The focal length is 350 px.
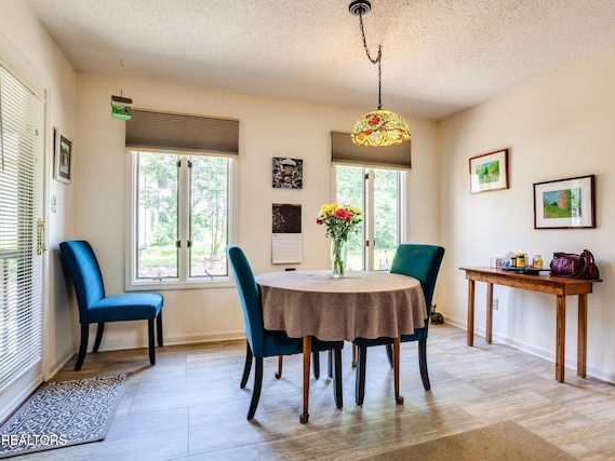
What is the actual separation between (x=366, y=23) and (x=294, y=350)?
89.4 inches

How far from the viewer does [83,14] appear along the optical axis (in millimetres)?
2390

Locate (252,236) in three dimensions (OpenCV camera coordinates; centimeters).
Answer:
(-59, 7, 373)

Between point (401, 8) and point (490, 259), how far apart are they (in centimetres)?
265

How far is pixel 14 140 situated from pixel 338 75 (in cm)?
251

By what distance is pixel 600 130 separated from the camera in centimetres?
270

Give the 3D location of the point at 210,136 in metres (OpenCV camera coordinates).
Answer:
(-1.00, -0.97, 3.57)

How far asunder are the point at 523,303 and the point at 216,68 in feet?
12.1

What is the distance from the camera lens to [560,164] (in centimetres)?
303

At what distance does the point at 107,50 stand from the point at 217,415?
2.91 meters

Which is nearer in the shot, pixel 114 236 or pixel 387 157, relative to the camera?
pixel 114 236

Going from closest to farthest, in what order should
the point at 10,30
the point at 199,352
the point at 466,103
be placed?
the point at 10,30
the point at 199,352
the point at 466,103

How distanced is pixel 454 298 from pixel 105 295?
12.8 feet

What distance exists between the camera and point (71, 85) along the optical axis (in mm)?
3153

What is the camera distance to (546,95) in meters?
3.15

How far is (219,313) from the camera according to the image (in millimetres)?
3636

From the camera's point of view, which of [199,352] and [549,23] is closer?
[549,23]

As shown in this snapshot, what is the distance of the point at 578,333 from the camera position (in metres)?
2.69

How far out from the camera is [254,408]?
209 centimetres

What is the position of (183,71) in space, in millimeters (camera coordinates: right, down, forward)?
(-1142, -1463, 3206)

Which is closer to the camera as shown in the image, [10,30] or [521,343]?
[10,30]

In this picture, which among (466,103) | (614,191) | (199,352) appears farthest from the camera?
(466,103)

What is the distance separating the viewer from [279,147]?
12.6 feet
